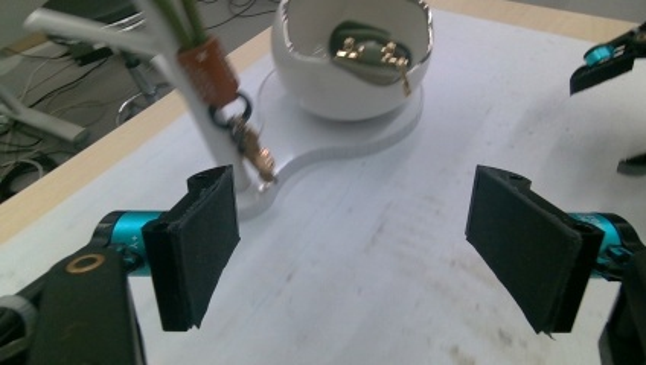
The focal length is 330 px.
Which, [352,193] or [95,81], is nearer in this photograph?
[352,193]

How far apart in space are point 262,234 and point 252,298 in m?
0.049

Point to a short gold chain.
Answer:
(255, 152)

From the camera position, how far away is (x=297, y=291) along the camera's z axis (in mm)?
221

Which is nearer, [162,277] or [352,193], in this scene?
[162,277]

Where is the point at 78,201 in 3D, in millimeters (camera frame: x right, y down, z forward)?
(-212, 16, 284)

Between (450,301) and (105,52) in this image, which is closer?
(450,301)

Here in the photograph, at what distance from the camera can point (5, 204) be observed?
0.308m

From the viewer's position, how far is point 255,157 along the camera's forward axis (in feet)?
0.784

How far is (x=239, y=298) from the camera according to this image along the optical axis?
0.220 meters

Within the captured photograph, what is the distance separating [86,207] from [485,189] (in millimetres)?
309

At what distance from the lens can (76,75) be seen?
1614mm

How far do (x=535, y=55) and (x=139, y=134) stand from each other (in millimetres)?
447

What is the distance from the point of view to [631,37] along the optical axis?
247 mm

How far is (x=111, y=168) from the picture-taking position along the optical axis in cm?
30.6

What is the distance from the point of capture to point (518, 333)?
0.638ft

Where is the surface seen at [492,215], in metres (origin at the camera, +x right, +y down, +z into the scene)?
(0.049, 0.009, 0.096)

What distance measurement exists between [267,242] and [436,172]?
15.0 centimetres
